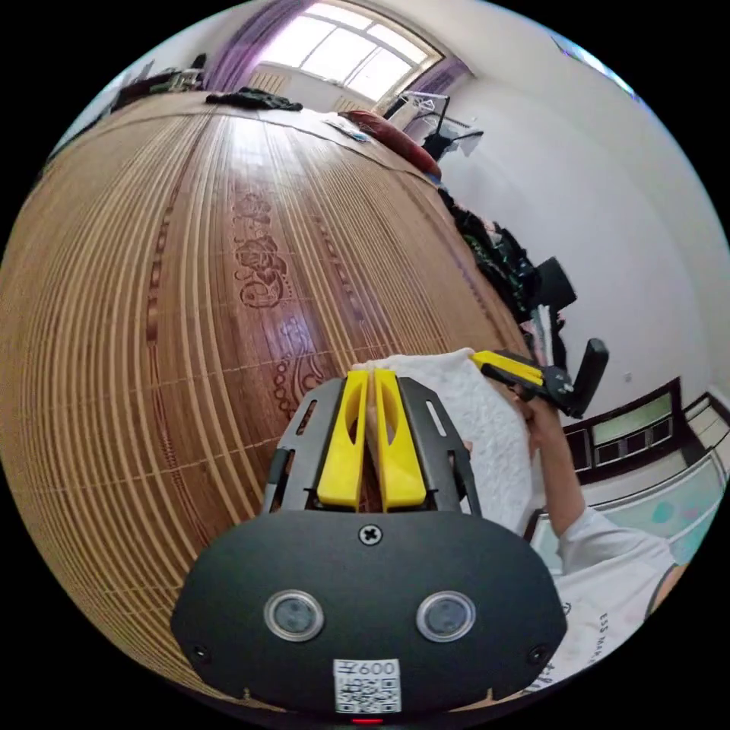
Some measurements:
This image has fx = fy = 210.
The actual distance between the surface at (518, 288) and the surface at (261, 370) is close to 1146 millimeters.
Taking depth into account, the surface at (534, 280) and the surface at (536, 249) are 3054 millimeters apart.
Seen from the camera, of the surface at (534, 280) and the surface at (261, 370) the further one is the surface at (534, 280).
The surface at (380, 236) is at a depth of 435 millimeters.
